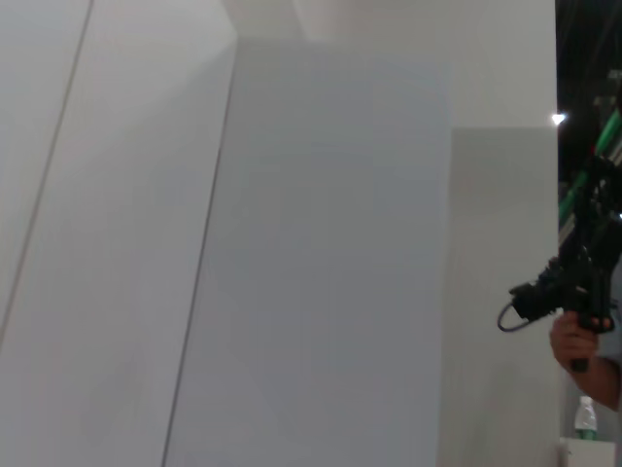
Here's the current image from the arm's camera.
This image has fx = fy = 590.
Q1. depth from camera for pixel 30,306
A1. Its depth is about 54.7 centimetres.

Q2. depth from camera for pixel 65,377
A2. Its depth is about 60.7 centimetres.

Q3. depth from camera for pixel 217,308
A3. Its depth is about 89.0 centimetres.

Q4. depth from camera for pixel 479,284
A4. Its depth is about 186.0 centimetres.

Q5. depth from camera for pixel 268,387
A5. Its depth is about 85.5 centimetres.

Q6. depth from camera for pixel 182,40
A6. Its depth is about 83.0 centimetres.

